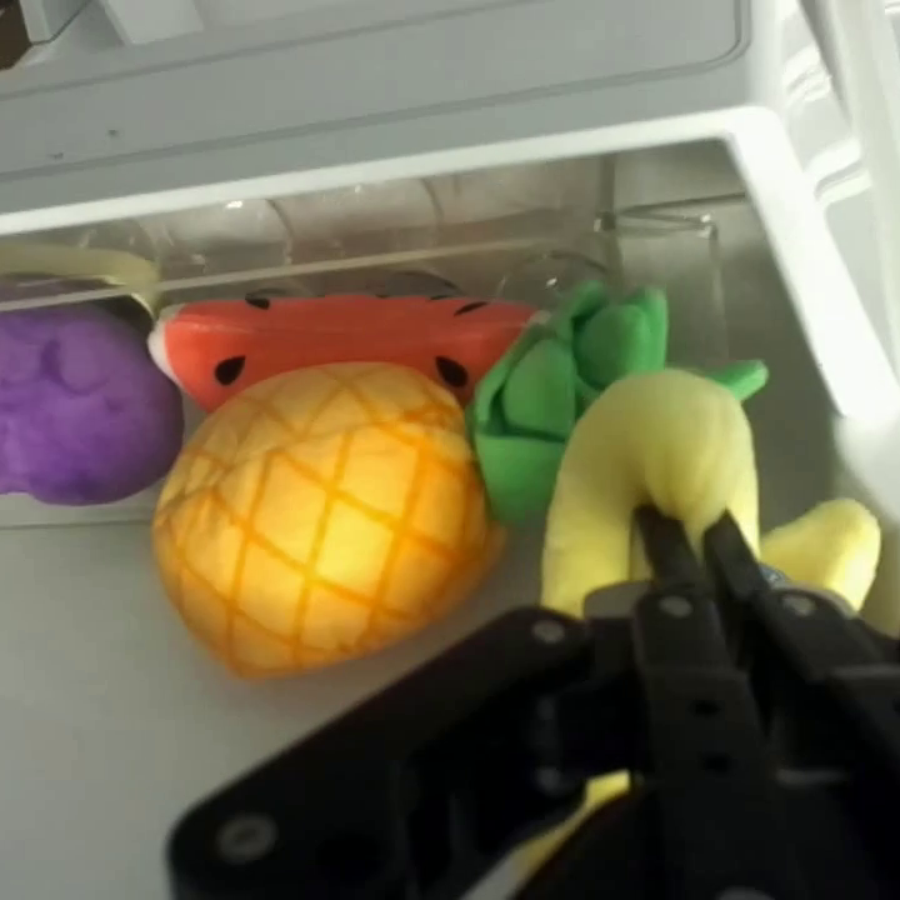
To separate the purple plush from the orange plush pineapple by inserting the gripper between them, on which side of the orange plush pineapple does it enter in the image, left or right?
left

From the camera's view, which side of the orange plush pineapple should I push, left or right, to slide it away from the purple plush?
left

